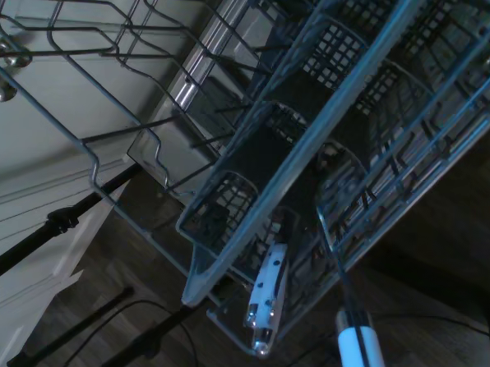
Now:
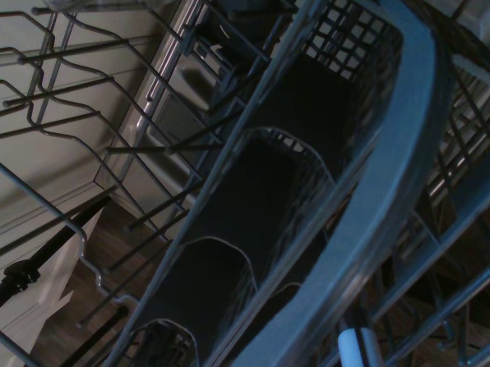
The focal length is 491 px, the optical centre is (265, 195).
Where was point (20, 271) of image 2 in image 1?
[63, 215]
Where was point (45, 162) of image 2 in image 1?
[89, 129]
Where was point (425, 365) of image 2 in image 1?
[409, 356]
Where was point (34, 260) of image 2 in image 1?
[75, 209]
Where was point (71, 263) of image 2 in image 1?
[87, 240]
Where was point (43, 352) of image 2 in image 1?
[47, 330]
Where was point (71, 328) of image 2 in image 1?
[76, 307]
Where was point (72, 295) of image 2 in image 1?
[82, 274]
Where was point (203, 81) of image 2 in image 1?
[236, 68]
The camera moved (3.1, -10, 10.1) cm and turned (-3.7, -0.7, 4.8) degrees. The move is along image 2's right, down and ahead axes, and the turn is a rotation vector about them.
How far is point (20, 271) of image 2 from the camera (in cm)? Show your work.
In image 1: (63, 215)
Lens distortion: small
With the camera's turn undone = (63, 215) rotated by (3.7, 0.7, -4.8) degrees = (71, 200)
Parallax in y = 200 - 271 = -71 px
Pixels from centre = 200 - 195 = 5 px
Depth = (focal length × move down - pixels from centre × move ahead) / parallax = (491 × (-10) - 5 × 10.1) / (-71) = (-4910 - 50.5) / (-71) = -4960.5 / (-71) = 69.9 cm
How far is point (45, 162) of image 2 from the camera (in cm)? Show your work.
In image 1: (89, 129)
Lens distortion: small
With the camera's turn undone = (89, 129) rotated by (3.7, 0.7, -4.8) degrees = (88, 112)
Parallax in y = 112 - 162 = -50 px
Pixels from centre = 112 - 195 = -83 px
Depth = (focal length × move down - pixels from centre × move ahead) / parallax = (491 × (-10) - (-83) × 10.1) / (-50) = (-4910 - (-838.3)) / (-50) = -4071.7 / (-50) = 81.4 cm
